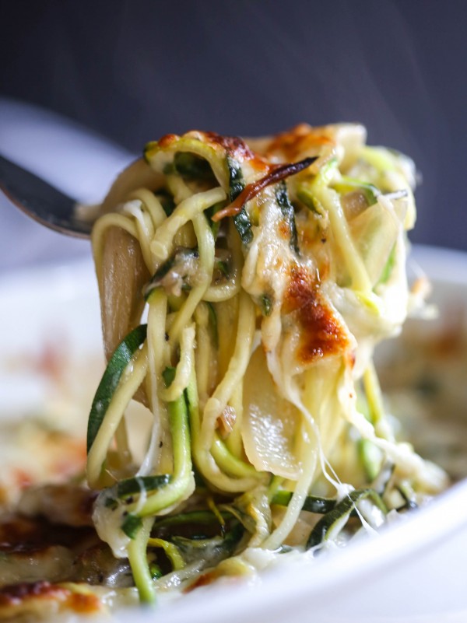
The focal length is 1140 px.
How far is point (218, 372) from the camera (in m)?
0.246
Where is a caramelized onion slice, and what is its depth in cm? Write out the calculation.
Location: (268, 421)
Edges: (254, 351), (279, 474)
Size in the image = √((279 - 254)² + (474 - 351)²) = 126 px
Physical size ≈ 2.7 cm
Distance = focal length × physical size / size in the image = 1140 × 2.7 / 126 = 24.4 cm
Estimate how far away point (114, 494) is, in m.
0.231
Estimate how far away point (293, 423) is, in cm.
24.9
